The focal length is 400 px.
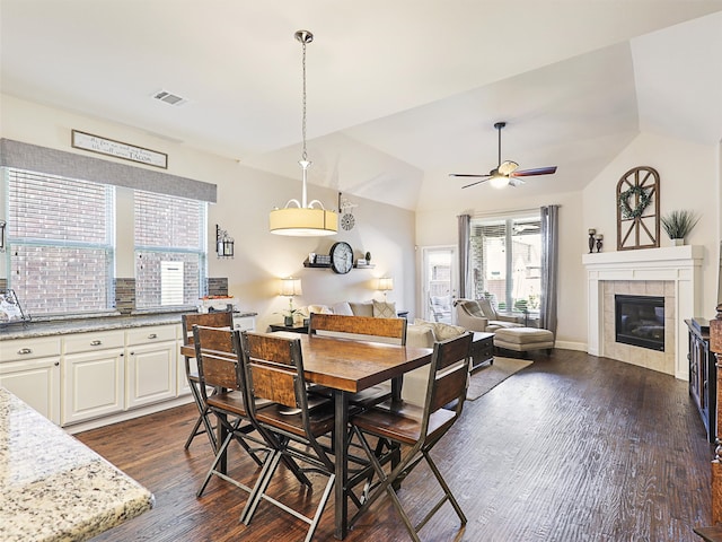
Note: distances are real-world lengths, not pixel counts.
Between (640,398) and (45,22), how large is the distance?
6.15 m

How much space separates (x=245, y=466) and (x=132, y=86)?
3.08 meters

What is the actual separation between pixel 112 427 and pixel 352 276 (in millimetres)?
4368

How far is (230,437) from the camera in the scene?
250cm

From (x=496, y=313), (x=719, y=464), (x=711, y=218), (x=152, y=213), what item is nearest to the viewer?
(x=719, y=464)

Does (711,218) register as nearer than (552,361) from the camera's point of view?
Yes

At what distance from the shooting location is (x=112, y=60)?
2855 mm

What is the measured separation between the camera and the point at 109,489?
2.32ft

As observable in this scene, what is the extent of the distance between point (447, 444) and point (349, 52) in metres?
3.06

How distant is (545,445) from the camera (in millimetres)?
3219

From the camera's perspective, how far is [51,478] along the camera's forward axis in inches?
29.1

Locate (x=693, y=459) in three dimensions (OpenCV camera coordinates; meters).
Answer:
(2.46, 1.39, 2.95)

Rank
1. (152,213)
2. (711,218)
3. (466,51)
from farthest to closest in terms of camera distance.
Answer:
(711,218) → (152,213) → (466,51)

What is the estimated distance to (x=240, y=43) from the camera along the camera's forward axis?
264 cm

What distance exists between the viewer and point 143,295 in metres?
4.29

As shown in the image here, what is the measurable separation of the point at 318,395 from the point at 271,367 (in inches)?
20.8

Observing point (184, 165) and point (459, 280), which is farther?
point (459, 280)

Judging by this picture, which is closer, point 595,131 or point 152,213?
point 152,213

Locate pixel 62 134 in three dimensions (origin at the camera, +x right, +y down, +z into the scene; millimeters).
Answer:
(-2725, -1241, 3635)

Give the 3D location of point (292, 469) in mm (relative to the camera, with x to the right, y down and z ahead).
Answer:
(-417, 1211, 2434)

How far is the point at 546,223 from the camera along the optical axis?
7.30m

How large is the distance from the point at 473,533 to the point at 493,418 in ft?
5.98

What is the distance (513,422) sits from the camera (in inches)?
146
